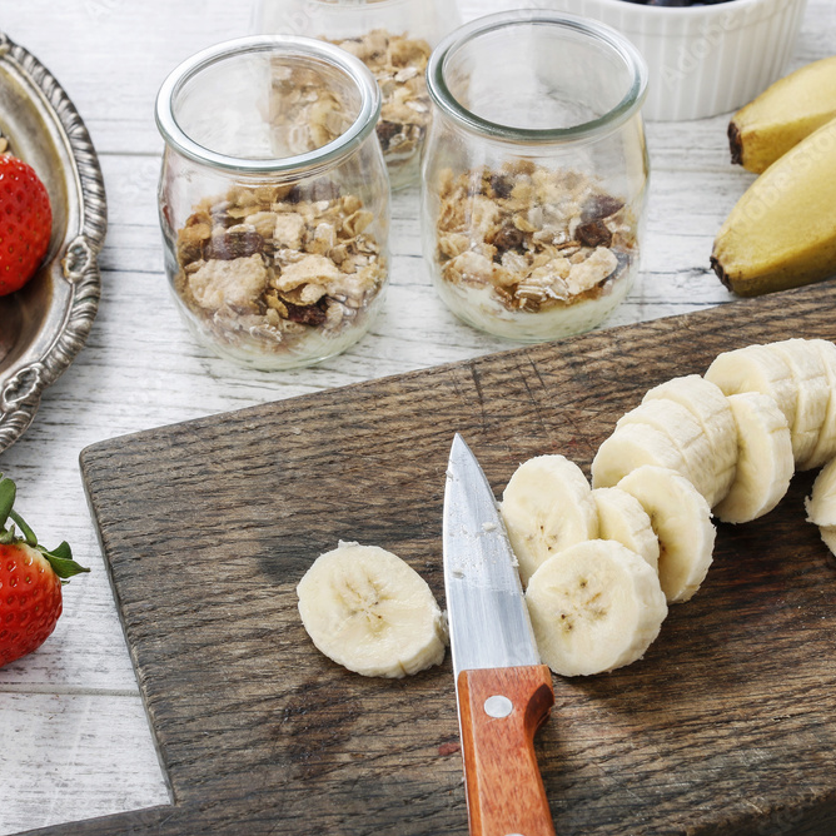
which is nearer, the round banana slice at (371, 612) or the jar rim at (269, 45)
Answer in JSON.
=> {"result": "round banana slice"}
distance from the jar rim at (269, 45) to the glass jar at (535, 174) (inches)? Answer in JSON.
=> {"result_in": 3.0}
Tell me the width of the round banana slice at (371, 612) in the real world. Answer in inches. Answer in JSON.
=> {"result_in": 1.4}
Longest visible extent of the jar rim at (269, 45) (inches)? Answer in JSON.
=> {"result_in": 2.2}
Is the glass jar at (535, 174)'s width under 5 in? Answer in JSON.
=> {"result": true}
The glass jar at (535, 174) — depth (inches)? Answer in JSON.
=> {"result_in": 17.1}
